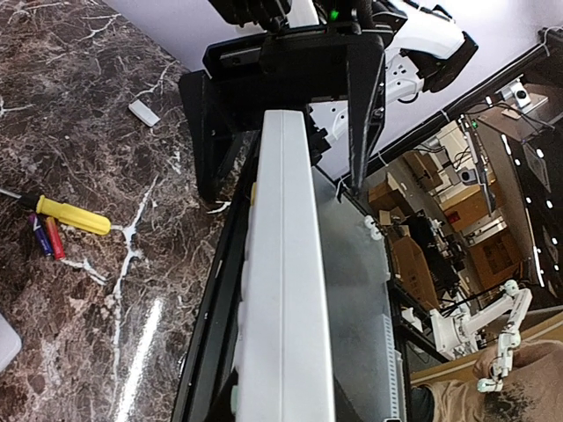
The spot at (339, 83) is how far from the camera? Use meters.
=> 0.172 m
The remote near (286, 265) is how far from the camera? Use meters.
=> 0.073 m
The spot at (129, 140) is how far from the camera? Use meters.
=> 0.370 m
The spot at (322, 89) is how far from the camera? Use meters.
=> 0.178 m
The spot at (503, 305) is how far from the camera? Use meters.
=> 0.675 m
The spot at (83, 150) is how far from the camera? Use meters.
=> 0.306 m
